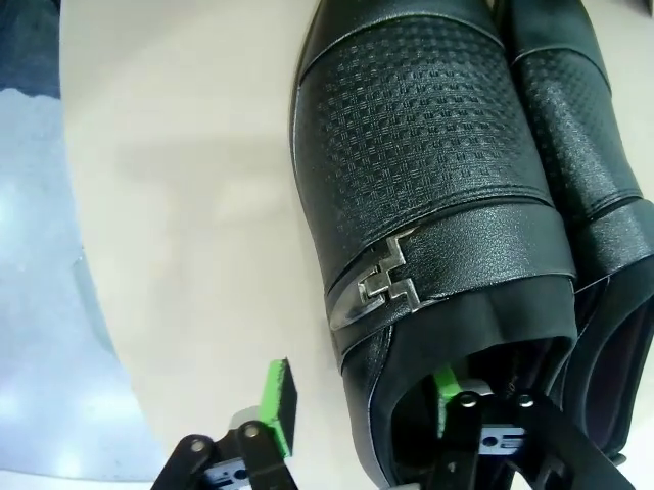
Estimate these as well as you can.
> From where this photo was taken, how far away is the small silver metal buckle at pixel (387, 289)? Answer in cm. A rough figure will do. Return JSON.
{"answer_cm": 11}
> Determine the additional camera distance of the point at (50, 427) over the point at (141, 224). Answer in cm. A rough figure will do. Return JSON.
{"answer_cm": 96}
> Which of the point at (191, 467) or the point at (647, 198) is the shorter distance from the camera? Return JSON.
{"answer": "point at (191, 467)"}
> i need the depth for the point at (268, 35)
Answer in cm. A rough figure will do. Return JSON.
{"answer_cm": 15}
> Estimate the distance between the camera and the point at (63, 101). Answer in cm. A rough figure will do. Return JSON.
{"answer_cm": 13}
> So how far away from us is the point at (610, 420) in this picture? Answer in cm. A rough figure will do. Return JSON.
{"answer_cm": 15}
